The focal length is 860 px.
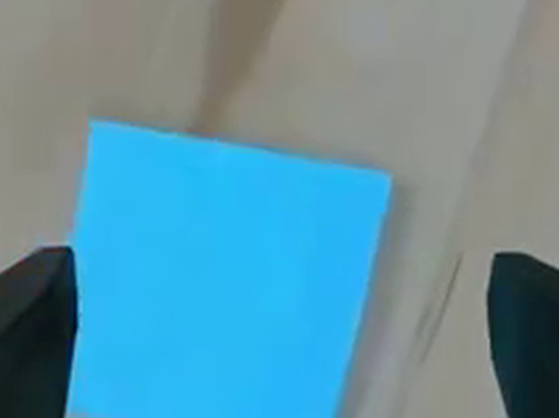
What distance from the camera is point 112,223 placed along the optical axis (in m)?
0.211

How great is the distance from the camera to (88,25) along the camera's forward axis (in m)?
0.200

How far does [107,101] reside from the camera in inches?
8.08

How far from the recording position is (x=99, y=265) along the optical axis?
21.3 cm

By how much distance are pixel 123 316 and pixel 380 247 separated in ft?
0.223

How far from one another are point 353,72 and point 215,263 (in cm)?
5.9

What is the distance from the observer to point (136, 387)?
22.2 centimetres

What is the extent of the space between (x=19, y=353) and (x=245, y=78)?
0.448 feet

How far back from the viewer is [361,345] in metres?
0.230

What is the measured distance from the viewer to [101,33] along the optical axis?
20.1 cm

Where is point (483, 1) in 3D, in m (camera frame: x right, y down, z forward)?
(0.050, -0.052, 0.215)

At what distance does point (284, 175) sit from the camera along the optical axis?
21.5cm

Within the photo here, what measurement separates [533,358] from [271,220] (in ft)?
0.408

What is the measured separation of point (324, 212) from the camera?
0.219m

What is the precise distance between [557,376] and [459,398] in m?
0.151

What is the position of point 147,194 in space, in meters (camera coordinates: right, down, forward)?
(-0.033, -0.004, 0.211)

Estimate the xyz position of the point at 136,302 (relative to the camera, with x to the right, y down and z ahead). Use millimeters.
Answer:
(-37, 23, 217)

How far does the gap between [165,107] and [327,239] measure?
0.053 meters
